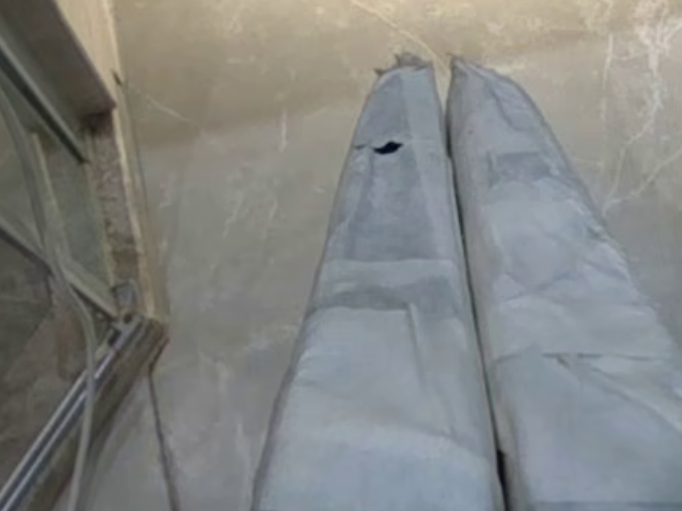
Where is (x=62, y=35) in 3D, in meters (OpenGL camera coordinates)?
(-0.187, 0.147, -0.674)

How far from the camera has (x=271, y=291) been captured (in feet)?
2.622

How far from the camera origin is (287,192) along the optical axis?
821 mm

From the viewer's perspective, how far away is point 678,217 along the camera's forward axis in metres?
0.803

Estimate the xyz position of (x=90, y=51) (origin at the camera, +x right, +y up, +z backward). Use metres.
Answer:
(-0.179, 0.146, -0.721)

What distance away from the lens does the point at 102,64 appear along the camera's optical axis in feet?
2.543

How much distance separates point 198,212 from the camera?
0.819 metres

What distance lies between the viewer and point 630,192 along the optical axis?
809 mm

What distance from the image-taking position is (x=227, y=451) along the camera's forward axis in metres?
0.768

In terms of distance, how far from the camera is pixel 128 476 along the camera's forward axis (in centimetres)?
75.7

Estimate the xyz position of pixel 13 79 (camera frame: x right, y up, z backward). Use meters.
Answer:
(-0.205, 0.110, -0.632)

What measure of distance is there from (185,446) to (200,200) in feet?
0.632

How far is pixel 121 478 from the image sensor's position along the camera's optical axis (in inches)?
29.79
